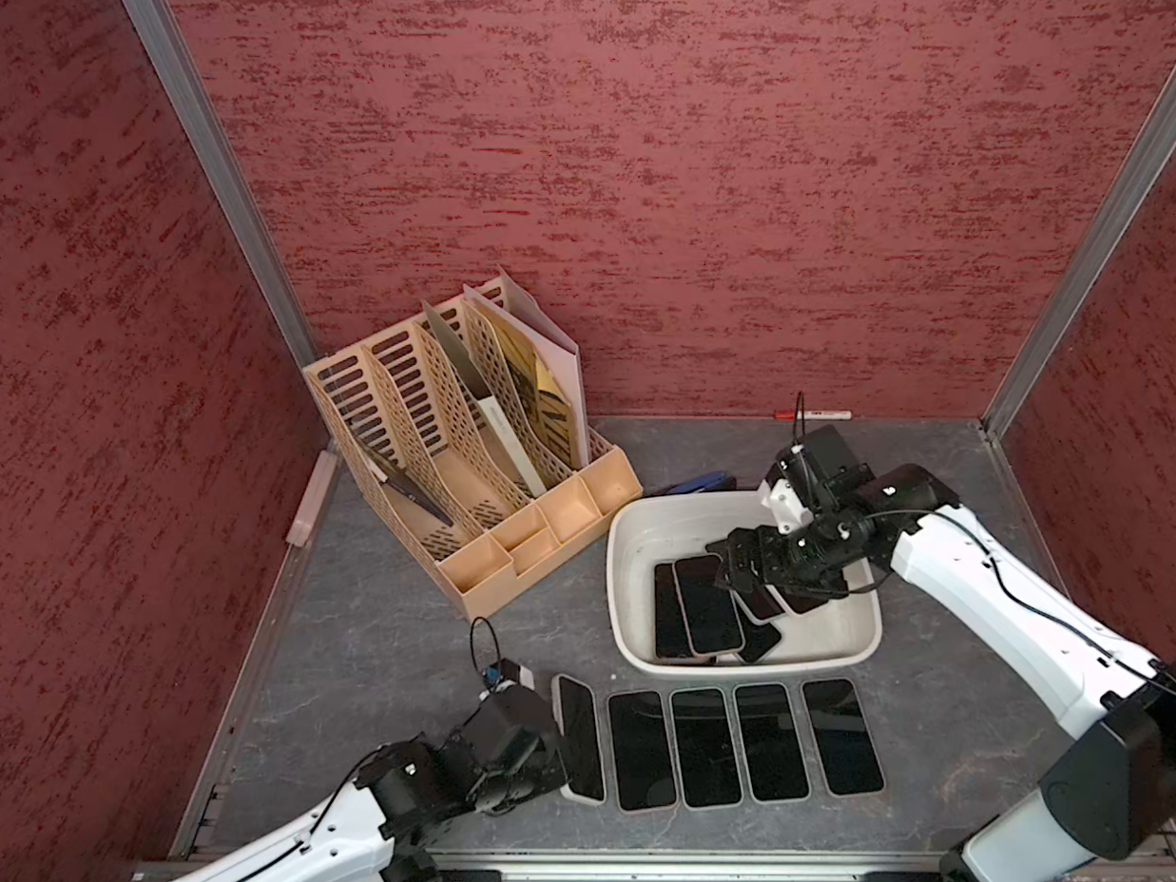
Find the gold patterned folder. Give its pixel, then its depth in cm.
(551, 387), 92.7 cm
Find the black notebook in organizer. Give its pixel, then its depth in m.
(398, 477), 1.125 m
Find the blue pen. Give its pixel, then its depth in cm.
(717, 479), 112.4 cm
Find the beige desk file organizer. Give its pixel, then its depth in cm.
(450, 412), 107.4 cm
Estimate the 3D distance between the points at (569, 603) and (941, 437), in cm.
72.1
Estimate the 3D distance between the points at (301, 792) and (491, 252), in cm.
76.3
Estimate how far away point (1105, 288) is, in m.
0.995
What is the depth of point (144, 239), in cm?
78.2
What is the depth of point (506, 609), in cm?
98.9
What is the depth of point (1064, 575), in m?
1.088
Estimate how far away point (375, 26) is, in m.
0.788
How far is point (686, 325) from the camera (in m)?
1.122
